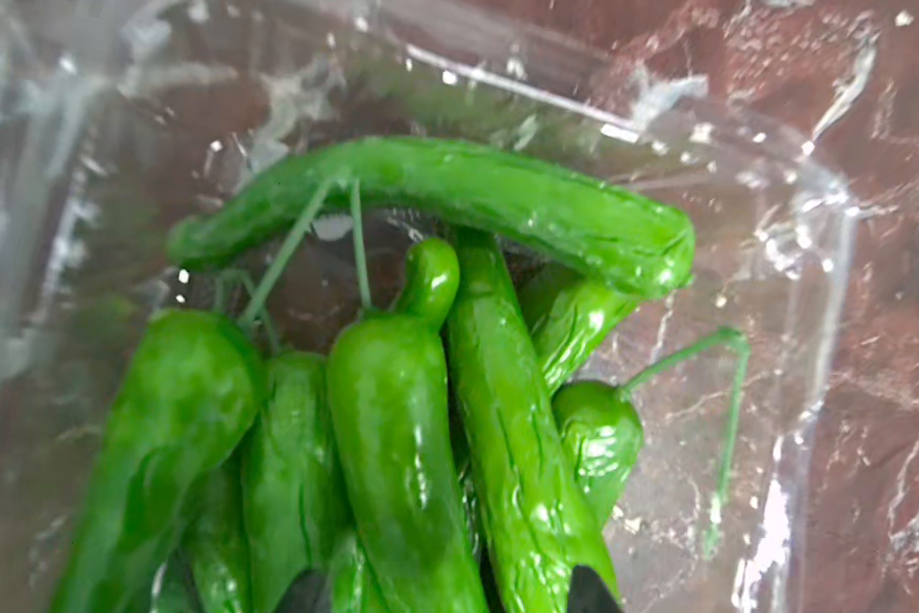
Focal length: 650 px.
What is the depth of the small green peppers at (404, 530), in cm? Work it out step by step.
Physical span ~ 1.9 cm
Endpoints: (361, 544), (466, 512)
Span in pixels = sqrt((466 - 361)**2 + (544 - 512)**2) = 110 px
Depth = focal length * physical span / span in pixels = 650 * 1.9 / 110 = 11.2 cm
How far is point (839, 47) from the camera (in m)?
0.184
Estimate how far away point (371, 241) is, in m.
0.148
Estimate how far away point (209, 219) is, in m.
0.136
